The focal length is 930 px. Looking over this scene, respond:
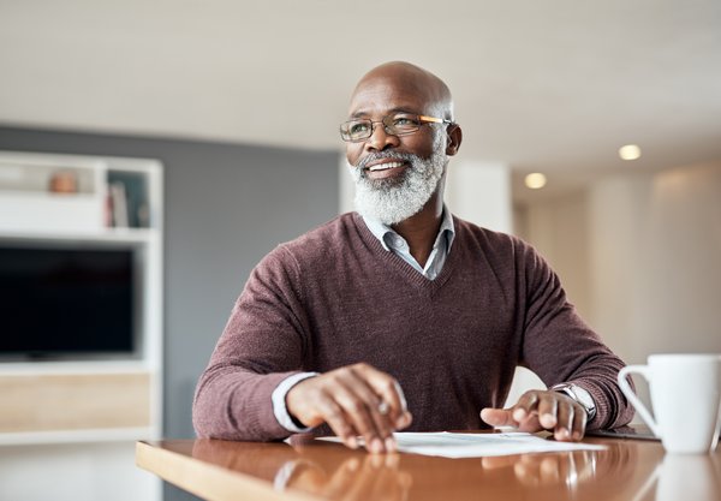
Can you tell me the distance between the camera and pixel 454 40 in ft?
13.6

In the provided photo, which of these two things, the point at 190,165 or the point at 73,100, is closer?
the point at 73,100

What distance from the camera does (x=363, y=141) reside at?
5.48ft

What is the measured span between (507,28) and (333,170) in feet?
8.28

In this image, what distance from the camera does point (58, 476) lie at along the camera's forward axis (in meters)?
5.27

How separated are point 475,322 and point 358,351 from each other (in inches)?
8.5

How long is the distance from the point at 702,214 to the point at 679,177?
361mm

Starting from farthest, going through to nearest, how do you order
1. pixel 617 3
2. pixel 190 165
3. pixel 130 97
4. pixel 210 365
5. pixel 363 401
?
pixel 190 165
pixel 130 97
pixel 617 3
pixel 210 365
pixel 363 401

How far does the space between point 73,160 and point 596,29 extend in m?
2.96

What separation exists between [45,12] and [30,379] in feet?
6.78

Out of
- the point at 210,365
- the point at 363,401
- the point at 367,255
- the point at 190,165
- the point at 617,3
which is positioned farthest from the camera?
the point at 190,165

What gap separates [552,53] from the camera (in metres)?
4.36

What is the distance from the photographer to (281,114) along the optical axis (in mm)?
5391

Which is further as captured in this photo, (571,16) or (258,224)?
(258,224)

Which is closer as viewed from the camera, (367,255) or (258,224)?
(367,255)

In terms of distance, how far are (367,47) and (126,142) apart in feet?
7.11

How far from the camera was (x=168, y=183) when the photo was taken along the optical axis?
19.3 ft

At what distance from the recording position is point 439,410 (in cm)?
156

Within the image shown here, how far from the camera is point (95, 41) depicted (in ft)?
13.4

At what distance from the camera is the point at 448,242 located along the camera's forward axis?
1.70 metres

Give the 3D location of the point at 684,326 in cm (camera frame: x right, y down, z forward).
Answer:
(263, 61, 752)

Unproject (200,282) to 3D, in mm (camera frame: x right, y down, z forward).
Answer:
(-1022, 207, 5902)

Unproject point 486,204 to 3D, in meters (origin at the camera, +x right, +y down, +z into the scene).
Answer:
(0.93, -0.34, 6.85)
